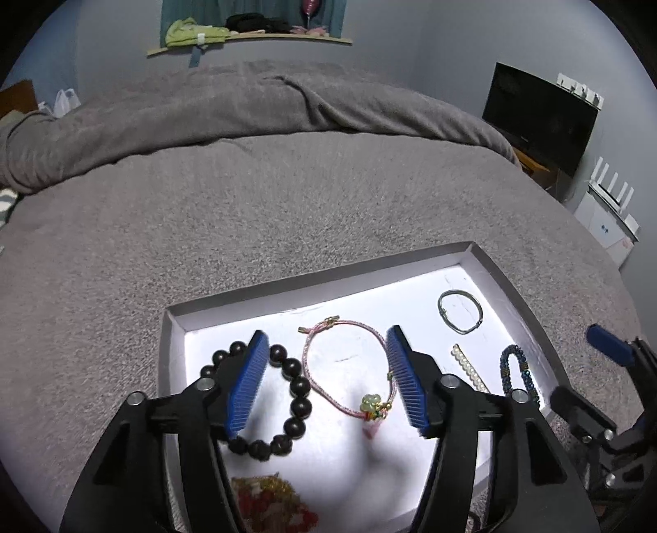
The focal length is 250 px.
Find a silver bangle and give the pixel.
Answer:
[439, 306]

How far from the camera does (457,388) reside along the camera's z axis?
70 millimetres

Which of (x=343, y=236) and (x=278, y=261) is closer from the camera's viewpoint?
(x=278, y=261)

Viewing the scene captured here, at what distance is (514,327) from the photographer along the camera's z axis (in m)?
0.192

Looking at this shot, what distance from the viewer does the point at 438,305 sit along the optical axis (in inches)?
8.46

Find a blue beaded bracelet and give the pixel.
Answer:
[505, 365]

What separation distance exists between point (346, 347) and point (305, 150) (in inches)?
14.64

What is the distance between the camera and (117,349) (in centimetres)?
15.4

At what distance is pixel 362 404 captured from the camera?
0.156 metres

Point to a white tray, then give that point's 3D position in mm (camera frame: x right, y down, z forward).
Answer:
(329,279), at (0, 7, 198)

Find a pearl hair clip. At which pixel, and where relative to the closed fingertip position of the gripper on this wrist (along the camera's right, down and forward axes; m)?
(468, 367), offset (0.116, 0.045, 0.045)

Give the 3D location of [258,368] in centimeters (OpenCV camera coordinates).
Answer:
(-3.0, 4.2, 10.0)

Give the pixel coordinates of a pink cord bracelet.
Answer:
(372, 404)

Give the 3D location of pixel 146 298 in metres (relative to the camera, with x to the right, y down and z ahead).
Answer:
(-0.172, 0.026, 0.193)

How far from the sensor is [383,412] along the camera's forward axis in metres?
0.153

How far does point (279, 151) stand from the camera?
0.416 m

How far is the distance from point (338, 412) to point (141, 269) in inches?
9.24

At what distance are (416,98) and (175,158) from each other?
24.22 inches

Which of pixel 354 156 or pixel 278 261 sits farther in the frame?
pixel 354 156

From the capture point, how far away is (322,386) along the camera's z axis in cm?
16.5

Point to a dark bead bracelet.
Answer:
(302, 386)

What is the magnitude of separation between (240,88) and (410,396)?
641 millimetres

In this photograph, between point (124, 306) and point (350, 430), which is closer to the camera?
point (350, 430)
